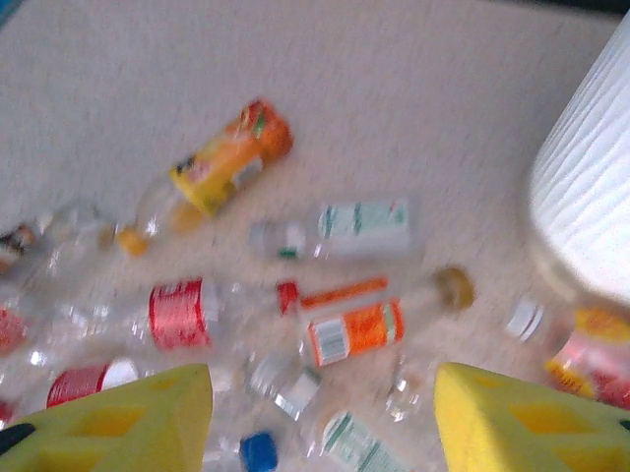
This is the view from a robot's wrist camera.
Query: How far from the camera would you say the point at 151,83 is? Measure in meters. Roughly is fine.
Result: approximately 0.50 m
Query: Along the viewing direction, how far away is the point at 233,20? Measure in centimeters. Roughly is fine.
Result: approximately 52 cm
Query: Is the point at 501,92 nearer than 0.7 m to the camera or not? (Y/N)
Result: Y
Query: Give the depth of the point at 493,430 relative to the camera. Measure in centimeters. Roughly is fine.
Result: approximately 6 cm
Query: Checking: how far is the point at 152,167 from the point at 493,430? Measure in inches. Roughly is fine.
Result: approximately 18 in
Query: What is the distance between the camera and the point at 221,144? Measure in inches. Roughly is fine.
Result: approximately 15 in
